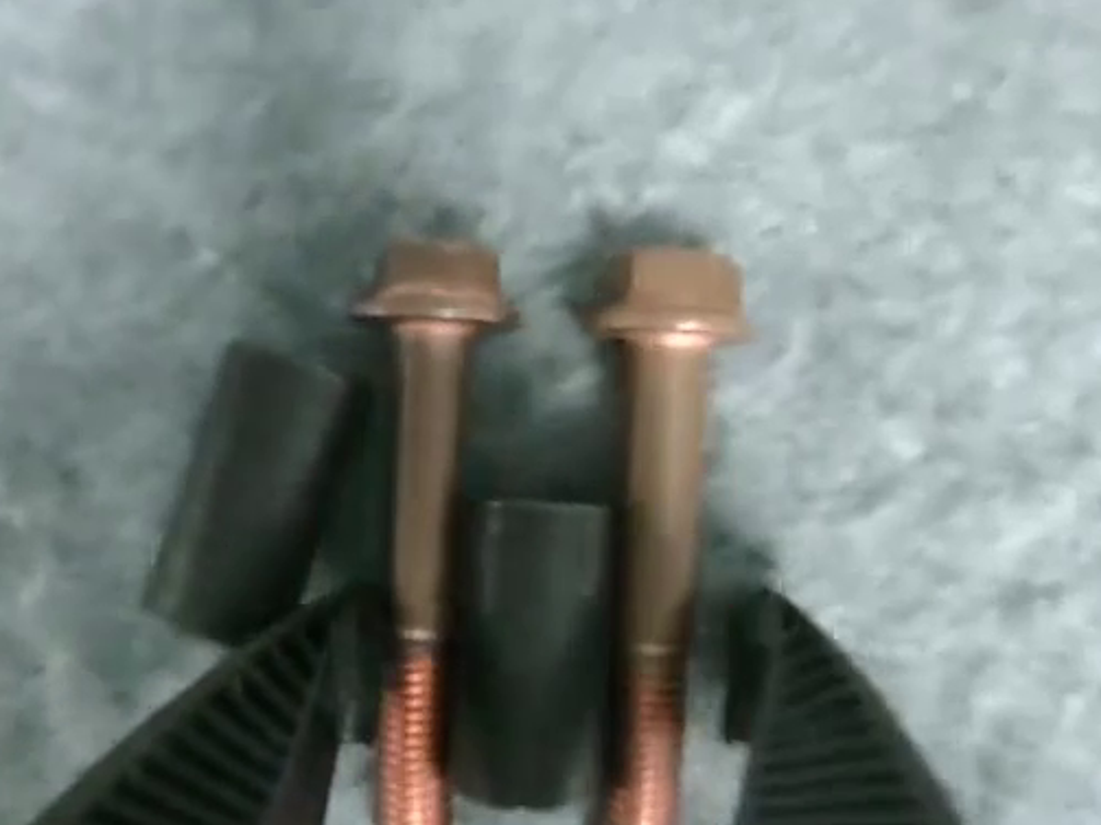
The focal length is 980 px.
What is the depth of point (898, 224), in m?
0.119
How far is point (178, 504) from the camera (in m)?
0.116
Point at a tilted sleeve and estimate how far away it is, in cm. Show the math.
Location: (250, 491)
Endpoints: (203, 638), (302, 364)
Span in the image = √((302 − 203)² + (638 − 364)²) = 291 px
Actual span ≈ 3.3 cm
Distance = focal length × actual span / span in the image = 980 × 3.3 / 291 = 11.1 cm
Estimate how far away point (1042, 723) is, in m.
0.114
